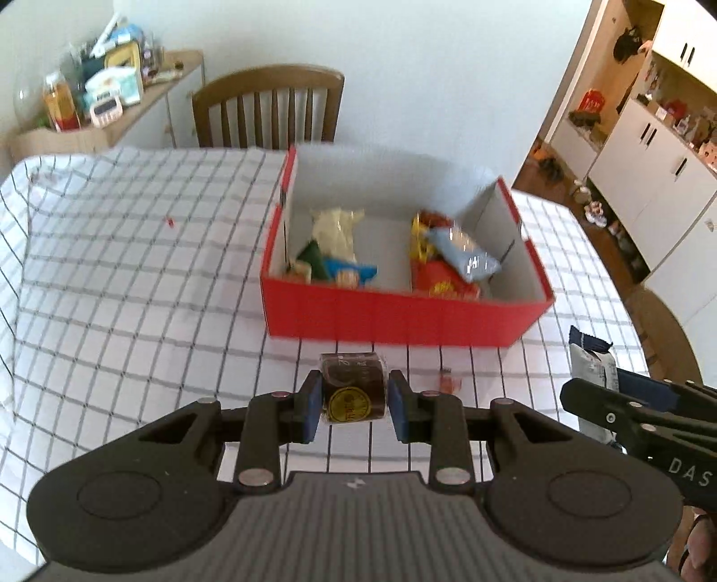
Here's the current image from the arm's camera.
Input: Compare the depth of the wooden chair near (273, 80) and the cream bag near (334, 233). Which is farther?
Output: the wooden chair
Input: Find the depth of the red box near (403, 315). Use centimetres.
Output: 30.1 cm
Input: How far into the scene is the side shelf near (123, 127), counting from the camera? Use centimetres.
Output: 53.0 cm
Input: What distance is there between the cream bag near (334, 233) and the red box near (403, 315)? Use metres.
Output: 0.144 m
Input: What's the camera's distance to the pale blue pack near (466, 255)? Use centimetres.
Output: 34.8 cm
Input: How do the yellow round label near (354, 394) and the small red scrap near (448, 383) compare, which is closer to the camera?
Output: the yellow round label
